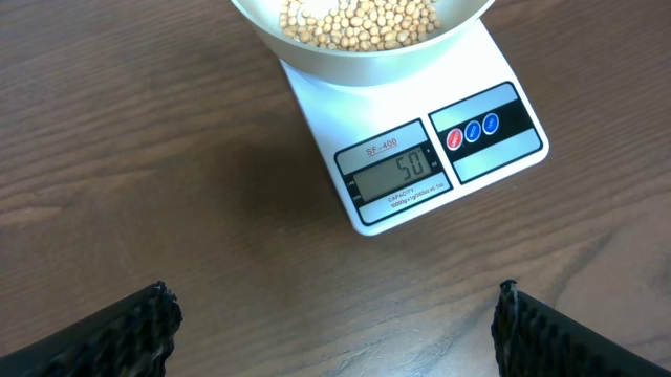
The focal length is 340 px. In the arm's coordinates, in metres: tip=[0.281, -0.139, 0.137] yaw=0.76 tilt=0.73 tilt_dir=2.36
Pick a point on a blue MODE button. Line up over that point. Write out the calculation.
Blue MODE button: pixel (490, 124)
Where the gripper would land: (340, 294)
Error right in the image ~ 0.105 m
Error up in the image ~ 0.117 m
Image right, in the arm's axes = (cos(yaw), sin(yaw)) = (cos(0.76), sin(0.76)) = (0.725, 0.689)
Image up, in the arm's axes = (-sin(yaw), cos(yaw)) = (-0.689, 0.725)
Move = error right * image right + error up * image up = 0.105 * (0.725, 0.689) + 0.117 * (-0.689, 0.725) = (-0.004, 0.157) m
New position = tip + move = (0.281, -0.139) + (-0.004, 0.157) = (0.277, 0.018) m
Length of the move = sqrt((-0.004)**2 + 0.157**2) = 0.157 m
Lined up already (within 0.02 m)? 0.157 >= 0.02, so no
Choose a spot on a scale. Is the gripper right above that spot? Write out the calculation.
Scale: pixel (425, 136)
Where the gripper would land: (340, 294)
Error right in the image ~ 0.059 m
Error up in the image ~ 0.107 m
Image right, in the arm's axes = (cos(yaw), sin(yaw)) = (cos(0.76), sin(0.76)) = (0.725, 0.689)
Image up, in the arm's axes = (-sin(yaw), cos(yaw)) = (-0.689, 0.725)
Move = error right * image right + error up * image up = 0.059 * (0.725, 0.689) + 0.107 * (-0.689, 0.725) = (-0.031, 0.118) m
New position = tip + move = (0.281, -0.139) + (-0.031, 0.118) = (0.250, -0.021) m
Length of the move = sqrt((-0.031)**2 + 0.118**2) = 0.122 m
Lined up (within 0.02 m)? 0.122 >= 0.02, so no
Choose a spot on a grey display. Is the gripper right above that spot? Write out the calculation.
Grey display: pixel (406, 167)
Where the gripper would land: (340, 294)
Error right in the image ~ 0.045 m
Error up in the image ~ 0.085 m
Image right, in the arm's axes = (cos(yaw), sin(yaw)) = (cos(0.76), sin(0.76)) = (0.725, 0.689)
Image up, in the arm's axes = (-sin(yaw), cos(yaw)) = (-0.689, 0.725)
Move = error right * image right + error up * image up = 0.045 * (0.725, 0.689) + 0.085 * (-0.689, 0.725) = (-0.026, 0.093) m
New position = tip + move = (0.281, -0.139) + (-0.026, 0.093) = (0.255, -0.046) m
Length of the move = sqrt((-0.026)**2 + 0.093**2) = 0.097 m
Lined up (within 0.02 m)? 0.097 >= 0.02, so no
